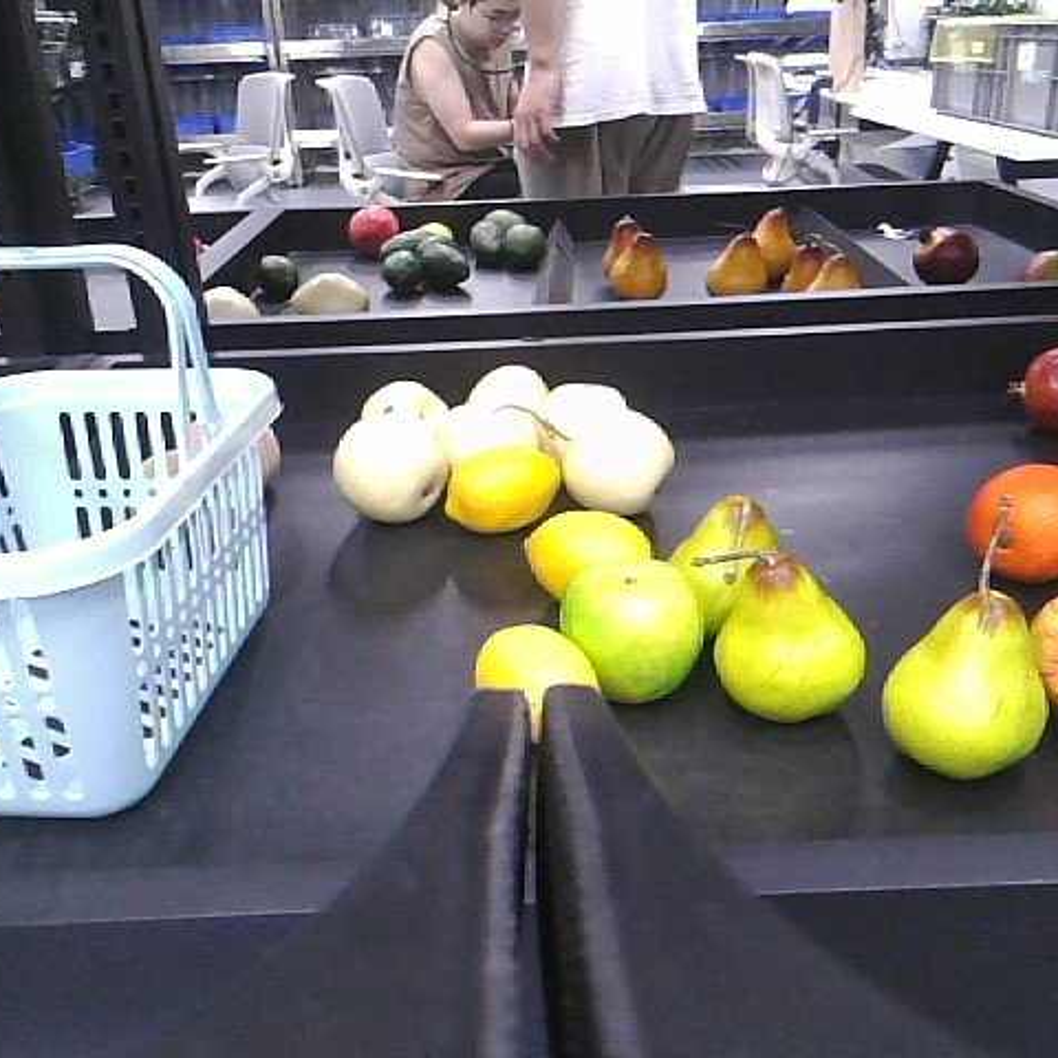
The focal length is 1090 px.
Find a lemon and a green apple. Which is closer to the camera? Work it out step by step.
Lemon: pixel (503, 486), depth ≈ 79.2 cm
Green apple: pixel (631, 616), depth ≈ 57.9 cm
Compare the depths: 57.9 < 79.2
Answer: green apple
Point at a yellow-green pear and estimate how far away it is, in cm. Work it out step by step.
Position in the image: (787, 651)
Edges: (737, 599), (841, 703)
Size in pixels = √((841 - 737)² + (703 - 599)²) = 147 px
True size ≈ 7.5 cm
Depth = focal length · true size / size in pixels = 1090 · 7.5 / 147 = 55.6 cm
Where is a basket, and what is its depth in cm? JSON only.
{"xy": [54, 706], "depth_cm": 49.5}
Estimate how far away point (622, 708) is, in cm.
60.1
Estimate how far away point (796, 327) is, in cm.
105.7
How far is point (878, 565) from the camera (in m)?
0.751
